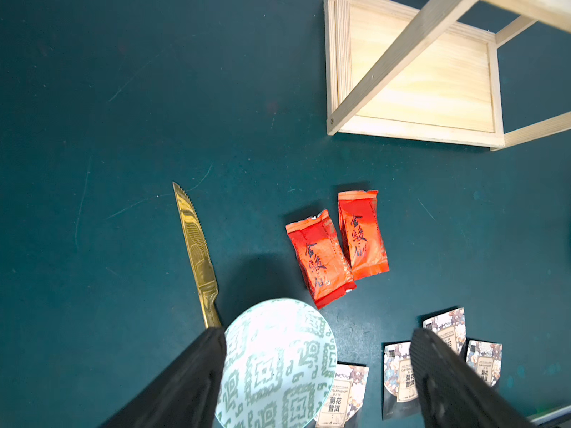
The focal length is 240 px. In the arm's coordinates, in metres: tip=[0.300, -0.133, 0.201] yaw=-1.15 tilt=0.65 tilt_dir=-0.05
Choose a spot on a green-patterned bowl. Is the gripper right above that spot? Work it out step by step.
Green-patterned bowl: pixel (281, 358)
Where the gripper would land: (264, 270)
Error right in the picture ≈ 0.019 m
Error up in the picture ≈ -0.090 m
Picture right, in the arm's axes = (cos(yaw), sin(yaw)) = (cos(-1.15), sin(-1.15)) = (0.408, -0.913)
Picture up, in the arm's axes = (-sin(yaw), cos(yaw)) = (0.913, 0.408)
Move = error right * picture right + error up * picture up = 0.019 * (0.408, -0.913) + (-0.090) * (0.913, 0.408) = (-0.074, -0.054) m
New position = tip + move = (0.300, -0.133) + (-0.074, -0.054) = (0.226, -0.187) m
Distance to move = sqrt((-0.074)^2 + (-0.054)^2) = 0.092 m
Lined up (within 0.02 m)? 0.092 >= 0.02, so no
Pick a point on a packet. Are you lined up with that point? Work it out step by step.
Packet: pixel (312, 234)
Where the gripper would land: (264, 270)
Error right in the picture ≈ 0.052 m
Error up in the picture ≈ 0.039 m
Picture right, in the arm's axes = (cos(yaw), sin(yaw)) = (cos(-1.15), sin(-1.15)) = (0.408, -0.913)
Picture up, in the arm's axes = (-sin(yaw), cos(yaw)) = (0.913, 0.408)
Move = error right * picture right + error up * picture up = 0.052 * (0.408, -0.913) + 0.039 * (0.913, 0.408) = (0.057, -0.032) m
New position = tip + move = (0.300, -0.133) + (0.057, -0.032) = (0.357, -0.165) m
Distance to move = sqrt(0.057^2 + (-0.032)^2) = 0.065 m
Lined up (within 0.02 m)? 0.065 >= 0.02, so no
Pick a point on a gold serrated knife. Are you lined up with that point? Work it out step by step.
Gold serrated knife: pixel (195, 241)
Where the gripper would land: (264, 270)
Error right in the picture ≈ -0.073 m
Error up in the picture ≈ 0.031 m
Picture right, in the arm's axes = (cos(yaw), sin(yaw)) = (cos(-1.15), sin(-1.15)) = (0.408, -0.913)
Picture up, in the arm's axes = (-sin(yaw), cos(yaw)) = (0.913, 0.408)
Move = error right * picture right + error up * picture up = -0.073 * (0.408, -0.913) + 0.031 * (0.913, 0.408) = (-0.001, 0.079) m
New position = tip + move = (0.300, -0.133) + (-0.001, 0.079) = (0.299, -0.054) m
Distance to move = sqrt((-0.001)^2 + 0.079^2) = 0.079 m
Lined up (within 0.02 m)? 0.079 >= 0.02, so no
